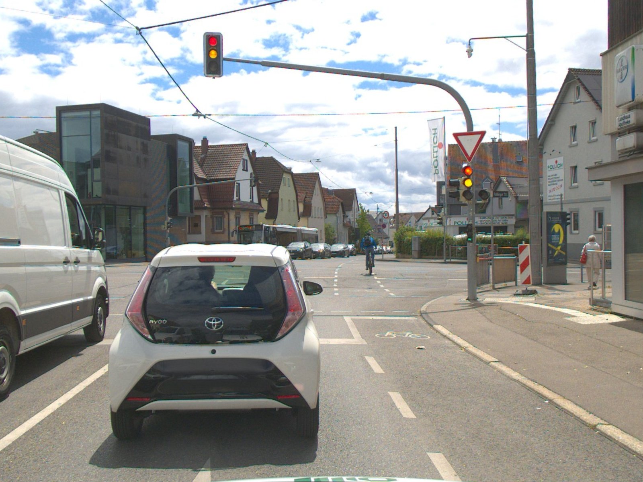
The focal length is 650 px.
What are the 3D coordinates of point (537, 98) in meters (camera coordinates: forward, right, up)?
(23.40, 7.76, 4.89)

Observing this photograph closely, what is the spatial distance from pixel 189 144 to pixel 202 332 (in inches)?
2000

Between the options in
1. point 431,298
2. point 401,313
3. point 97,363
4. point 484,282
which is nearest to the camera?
point 97,363

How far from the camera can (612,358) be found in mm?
8114

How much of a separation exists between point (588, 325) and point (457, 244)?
35727 mm

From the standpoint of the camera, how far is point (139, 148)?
45461mm

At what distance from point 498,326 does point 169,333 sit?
24.5ft

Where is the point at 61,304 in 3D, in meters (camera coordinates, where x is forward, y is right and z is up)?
(7.83, -3.15, -0.73)

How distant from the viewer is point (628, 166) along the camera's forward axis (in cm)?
1065

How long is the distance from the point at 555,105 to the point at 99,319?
44702 millimetres

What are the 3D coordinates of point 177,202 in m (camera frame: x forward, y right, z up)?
(51.31, -11.44, 2.91)

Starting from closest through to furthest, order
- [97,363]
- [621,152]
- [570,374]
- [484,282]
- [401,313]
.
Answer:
[570,374]
[97,363]
[621,152]
[401,313]
[484,282]

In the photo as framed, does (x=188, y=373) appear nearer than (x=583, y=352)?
Yes

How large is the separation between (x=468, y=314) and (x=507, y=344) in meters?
3.50

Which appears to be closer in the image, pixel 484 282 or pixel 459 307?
pixel 459 307

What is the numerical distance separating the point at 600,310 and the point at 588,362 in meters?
4.75

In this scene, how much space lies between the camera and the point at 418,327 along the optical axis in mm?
11764

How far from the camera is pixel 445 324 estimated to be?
1168 centimetres

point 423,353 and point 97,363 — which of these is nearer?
point 97,363

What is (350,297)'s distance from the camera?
57.3 feet

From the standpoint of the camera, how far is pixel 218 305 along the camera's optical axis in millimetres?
4785

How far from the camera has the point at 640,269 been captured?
441 inches

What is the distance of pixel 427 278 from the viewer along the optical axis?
87.8ft
